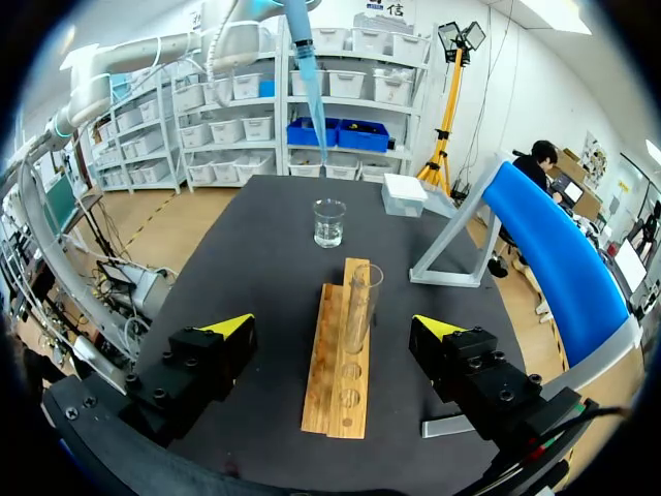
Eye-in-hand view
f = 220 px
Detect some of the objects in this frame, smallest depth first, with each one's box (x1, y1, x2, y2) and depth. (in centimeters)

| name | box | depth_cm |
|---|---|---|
| white storage bin | [174, 84, 204, 113] | 134.7 |
| white storage bin | [374, 75, 412, 106] | 135.3 |
| white storage bin | [327, 70, 366, 98] | 138.2 |
| white storage bin | [232, 73, 261, 100] | 142.5 |
| white storage bin | [290, 70, 324, 96] | 143.1 |
| blue plastic bin | [287, 118, 342, 148] | 160.4 |
| blue plastic bin | [339, 120, 389, 153] | 161.2 |
| white storage bin | [181, 123, 211, 148] | 166.5 |
| white storage bin | [209, 119, 244, 144] | 167.5 |
| white storage bin | [242, 117, 274, 142] | 170.2 |
| white storage bin | [234, 151, 275, 184] | 196.7 |
| white storage bin | [289, 151, 322, 178] | 206.4 |
| white storage bin | [325, 152, 359, 180] | 209.1 |

